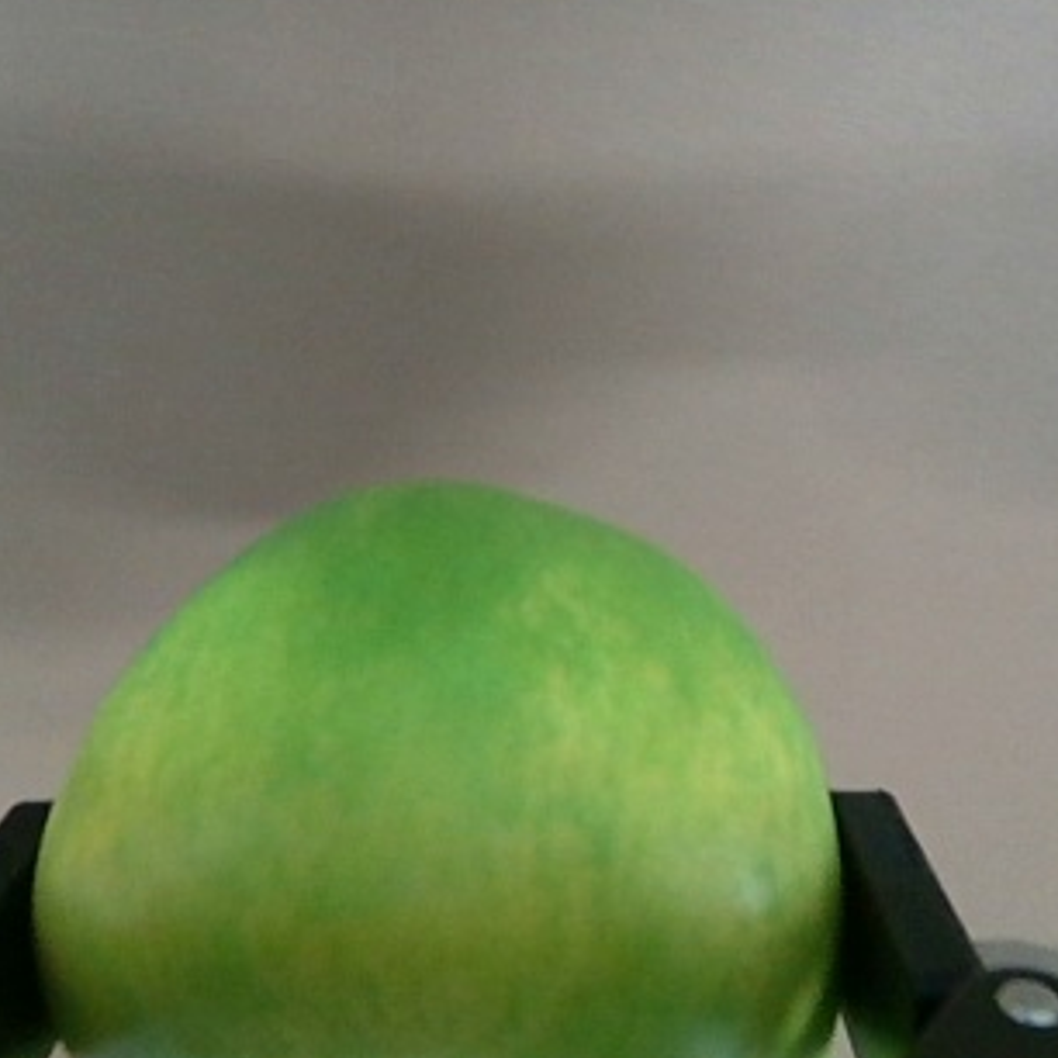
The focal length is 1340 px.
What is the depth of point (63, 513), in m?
0.299
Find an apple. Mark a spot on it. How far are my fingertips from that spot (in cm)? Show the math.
Where the fingertips would meet: pixel (456, 827), depth ≈ 16.4 cm
Apple: pixel (440, 855), depth ≈ 11.1 cm
Forward = object depth - fingertip depth = 11.1 - 16.4 = -5.3 cm
Right of the fingertips ≈ 0.2 cm
Down from the fingertips ≈ -1.7 cm
Total distance = √(forward² + right² + down²) = √((-5.3)² + 0.2² + (-1.7)²) = 5.6 cm
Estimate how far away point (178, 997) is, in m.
0.113
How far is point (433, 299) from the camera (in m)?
0.266
